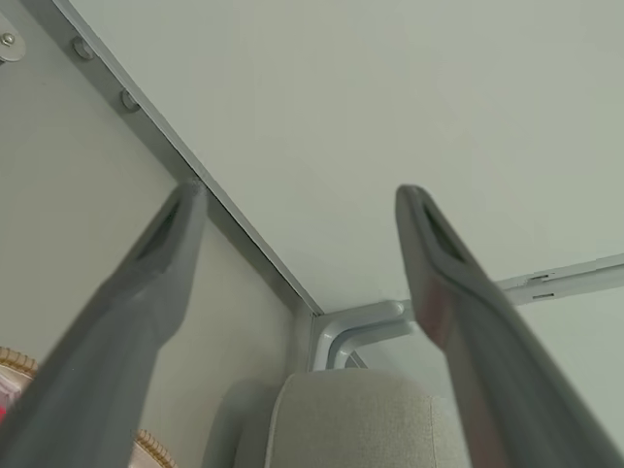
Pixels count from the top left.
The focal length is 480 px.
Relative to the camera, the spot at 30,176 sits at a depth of 0.550 m.
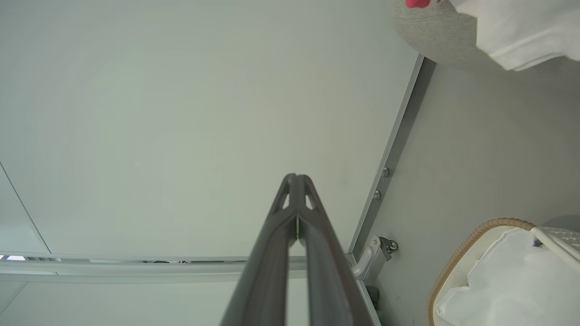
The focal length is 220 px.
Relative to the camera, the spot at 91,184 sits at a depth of 0.670 m.
